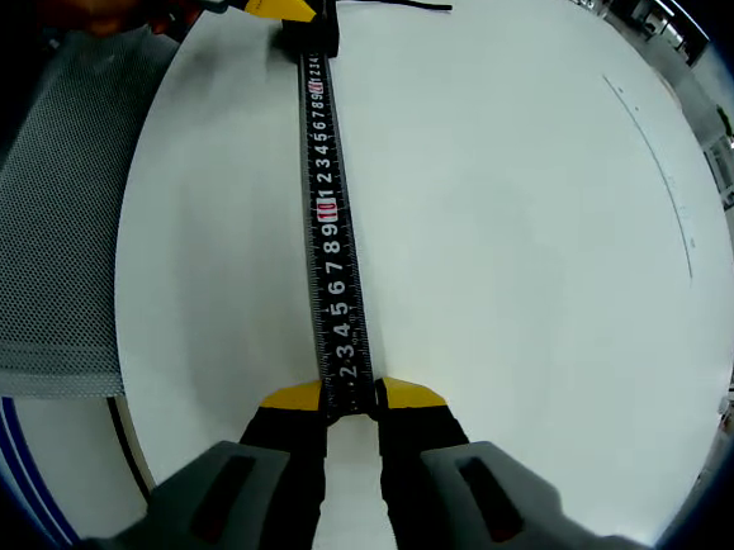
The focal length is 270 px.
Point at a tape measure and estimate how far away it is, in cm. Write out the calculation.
Pixel: (335, 290)
Edges: (305, 238), (352, 233)
Size in the image = √((352 - 305)² + (238 - 233)²) = 47 px
True size ≈ 2.3 cm
Distance from the camera = focal length · true size / size in the image = 270 · 2.3 / 47 = 13.2 cm
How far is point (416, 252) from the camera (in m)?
0.140
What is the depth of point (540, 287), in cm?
13.1
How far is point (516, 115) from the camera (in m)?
0.161
